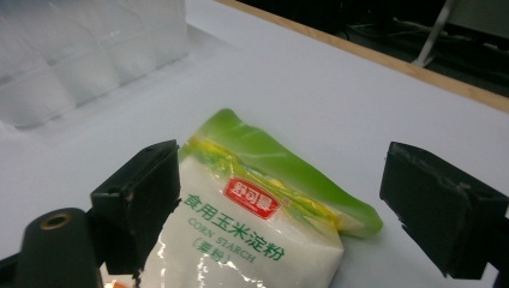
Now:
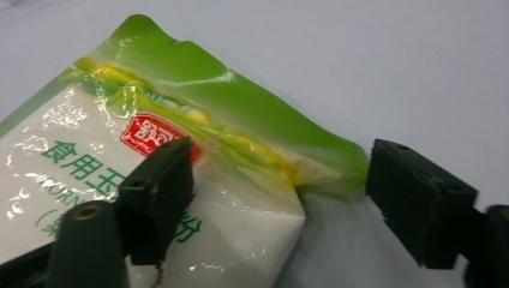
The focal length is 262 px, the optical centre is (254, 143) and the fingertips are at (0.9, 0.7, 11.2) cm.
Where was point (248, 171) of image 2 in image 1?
[310, 219]
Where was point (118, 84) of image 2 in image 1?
[217, 156]
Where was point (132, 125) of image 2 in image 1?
[230, 184]
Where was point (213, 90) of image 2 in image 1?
[278, 163]
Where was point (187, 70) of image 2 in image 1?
[258, 147]
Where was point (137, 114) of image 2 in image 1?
[232, 177]
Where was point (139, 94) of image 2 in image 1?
[234, 164]
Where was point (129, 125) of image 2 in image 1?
[227, 184]
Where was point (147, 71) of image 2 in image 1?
[233, 147]
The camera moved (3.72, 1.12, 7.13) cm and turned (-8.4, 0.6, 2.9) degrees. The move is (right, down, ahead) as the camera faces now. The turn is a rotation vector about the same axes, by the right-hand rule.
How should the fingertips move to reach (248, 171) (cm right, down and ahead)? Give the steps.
Match in image 1: (310, 219)
Lens distortion: small
Corrected for the turn = (310, 219) rotated by (8.4, -0.6, -2.9) degrees = (308, 176)
Shift in x = 308 − 248 = 60 px
Pixels from centre = 308 − 254 = 54 px
Depth = (focal length × move right − pixels from centre × move ahead) / shift = (262 × 3.72 − 54 × 7.13) / 60 = (974.64 − 385.02) / 60 = 589.62 / 60 = 9.8 cm
Right of the camera = (x − centre x) × depth / focal length = (248 − 254) × 9.8 / 262 = -0.2 cm
Down from the camera = (y − centre y) × depth / focal length = (171 − 143) × 9.8 / 262 = 1.0 cm
From the fingertips = (right, down, depth) − fingertips = (-0.2, 1.0, 9.8) − (0.9, 0.7, 11.2) = (-1.1, 0.3, -1.4) cm
Between the fingers? yes
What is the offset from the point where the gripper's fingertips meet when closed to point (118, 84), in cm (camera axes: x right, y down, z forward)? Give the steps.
Match in image 1: (217, 156)
Lens distortion: small
Corrected for the turn = (217, 156) rotated by (8.4, -0.6, -2.9) degrees = (214, 119)
Shift in x = 214 − 118 = 96 px
Pixels from centre = 214 − 254 = -40 px
Depth = (focal length × move right − pixels from centre × move ahead) / shift = (262 × 3.72 − (-40) × 7.13) / 96 = (974.64 − (-285.2)) / 96 = 1259.84 / 96 = 13.1 cm
Right of the camera = (x − centre x) × depth / focal length = (118 − 254) × 13.1 / 262 = -6.8 cm
Down from the camera = (y − centre y) × depth / focal length = (84 − 143) × 13.1 / 262 = -2.9 cm
From the fingertips = (right, down, depth) − fingertips = (-6.8, -2.9, 13.1) − (0.9, 0.7, 11.2) = (-7.7, -3.6, 1.9) cm
Between the fingers? no
